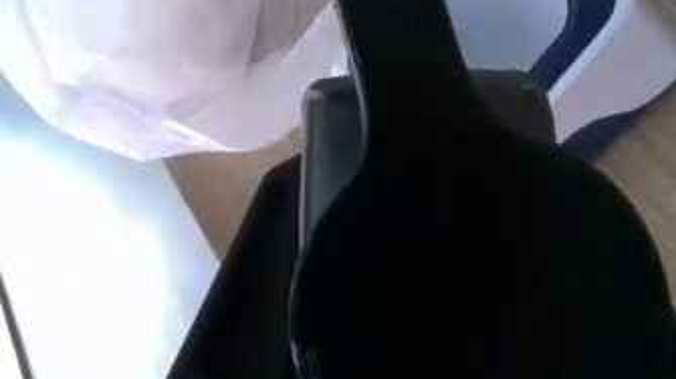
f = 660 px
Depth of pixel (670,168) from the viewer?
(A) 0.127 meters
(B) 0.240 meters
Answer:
B
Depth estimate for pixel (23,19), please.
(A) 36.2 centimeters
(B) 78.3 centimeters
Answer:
A
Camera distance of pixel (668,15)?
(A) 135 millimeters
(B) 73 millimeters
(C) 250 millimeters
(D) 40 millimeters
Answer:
C
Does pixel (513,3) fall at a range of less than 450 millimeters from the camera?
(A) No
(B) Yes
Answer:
B
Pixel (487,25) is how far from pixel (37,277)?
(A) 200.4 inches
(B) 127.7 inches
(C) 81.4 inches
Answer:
C
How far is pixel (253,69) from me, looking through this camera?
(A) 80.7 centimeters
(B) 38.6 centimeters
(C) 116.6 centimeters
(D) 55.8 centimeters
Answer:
B
